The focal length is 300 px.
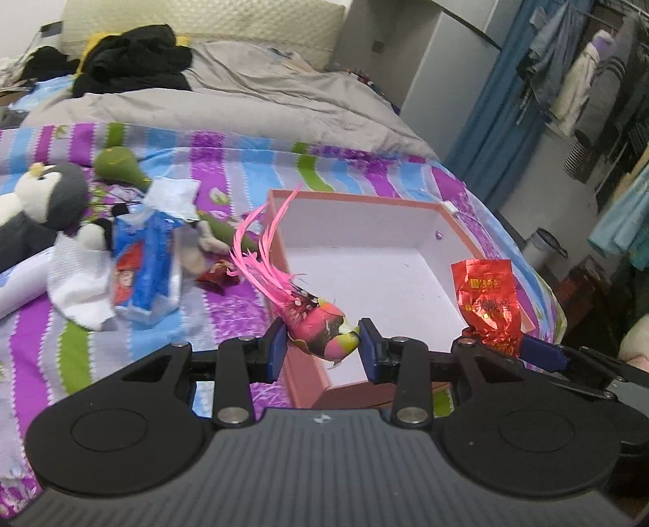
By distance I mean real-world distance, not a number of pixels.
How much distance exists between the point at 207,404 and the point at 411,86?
207.1cm

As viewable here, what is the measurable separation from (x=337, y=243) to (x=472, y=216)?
1.563 feet

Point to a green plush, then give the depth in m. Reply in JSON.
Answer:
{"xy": [121, 167], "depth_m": 0.505}

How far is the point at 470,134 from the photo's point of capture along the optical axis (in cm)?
219.9

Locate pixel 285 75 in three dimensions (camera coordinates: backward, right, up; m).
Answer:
(-0.988, -0.142, 0.666)

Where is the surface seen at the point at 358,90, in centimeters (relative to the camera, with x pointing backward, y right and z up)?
(-118.6, 15.0, 71.4)

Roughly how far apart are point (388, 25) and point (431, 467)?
8.101ft

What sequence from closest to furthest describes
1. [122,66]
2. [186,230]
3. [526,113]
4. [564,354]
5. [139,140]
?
[564,354], [186,230], [139,140], [122,66], [526,113]

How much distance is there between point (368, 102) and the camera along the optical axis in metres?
1.130

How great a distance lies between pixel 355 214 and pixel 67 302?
0.484m

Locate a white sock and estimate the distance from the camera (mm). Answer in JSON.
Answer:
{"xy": [78, 284], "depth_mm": 324}

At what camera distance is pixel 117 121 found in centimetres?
54.3

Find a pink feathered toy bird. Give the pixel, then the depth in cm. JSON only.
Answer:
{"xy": [316, 329], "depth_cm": 13.5}

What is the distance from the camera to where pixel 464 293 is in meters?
0.208

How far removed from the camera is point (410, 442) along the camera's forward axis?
5.1 centimetres

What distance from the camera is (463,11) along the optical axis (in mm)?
1344

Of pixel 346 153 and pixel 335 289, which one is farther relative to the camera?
pixel 346 153

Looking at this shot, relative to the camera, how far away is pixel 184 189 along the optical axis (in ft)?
1.669

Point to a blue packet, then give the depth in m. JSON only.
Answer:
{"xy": [141, 267], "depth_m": 0.356}

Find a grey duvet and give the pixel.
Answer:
(243, 93)

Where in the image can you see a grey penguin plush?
(44, 202)

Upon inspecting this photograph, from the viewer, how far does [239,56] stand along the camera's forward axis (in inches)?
36.62

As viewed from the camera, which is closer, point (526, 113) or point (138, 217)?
point (138, 217)
